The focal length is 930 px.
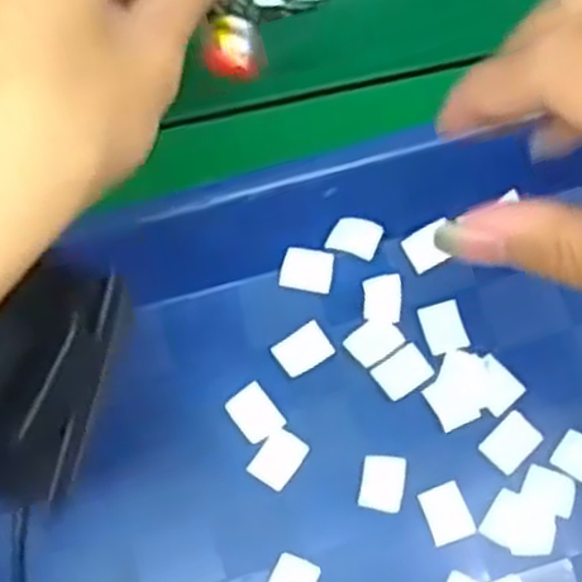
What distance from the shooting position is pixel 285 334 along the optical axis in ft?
1.189

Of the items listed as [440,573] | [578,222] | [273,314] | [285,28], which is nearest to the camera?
[578,222]

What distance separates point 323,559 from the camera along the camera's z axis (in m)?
0.337

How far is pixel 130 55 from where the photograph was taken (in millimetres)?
249

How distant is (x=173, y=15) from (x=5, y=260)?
0.091 m

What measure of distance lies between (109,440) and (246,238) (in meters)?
0.093

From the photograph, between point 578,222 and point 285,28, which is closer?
point 578,222

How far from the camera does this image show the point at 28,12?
0.225m

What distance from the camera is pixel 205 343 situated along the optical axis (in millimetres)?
365

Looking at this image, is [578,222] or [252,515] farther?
[252,515]

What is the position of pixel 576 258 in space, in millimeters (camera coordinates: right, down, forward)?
(66, -7, 209)

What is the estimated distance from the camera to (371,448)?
1.139 ft

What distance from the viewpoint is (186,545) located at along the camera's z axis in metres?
0.343

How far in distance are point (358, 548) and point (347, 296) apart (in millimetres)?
96

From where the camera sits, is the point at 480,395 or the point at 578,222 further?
the point at 480,395

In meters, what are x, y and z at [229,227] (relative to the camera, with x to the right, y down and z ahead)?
(-0.024, -0.025, 0.365)

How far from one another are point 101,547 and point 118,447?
3.7 centimetres

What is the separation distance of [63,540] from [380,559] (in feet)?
0.381

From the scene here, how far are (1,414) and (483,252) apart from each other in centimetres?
12.6

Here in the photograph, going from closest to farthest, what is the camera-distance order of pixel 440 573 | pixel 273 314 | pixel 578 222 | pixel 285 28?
pixel 578 222
pixel 440 573
pixel 273 314
pixel 285 28

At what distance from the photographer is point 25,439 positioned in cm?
24.2

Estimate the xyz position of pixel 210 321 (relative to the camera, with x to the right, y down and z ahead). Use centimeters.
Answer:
(-3.1, 1.2, 36.7)

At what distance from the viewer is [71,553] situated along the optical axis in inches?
13.43
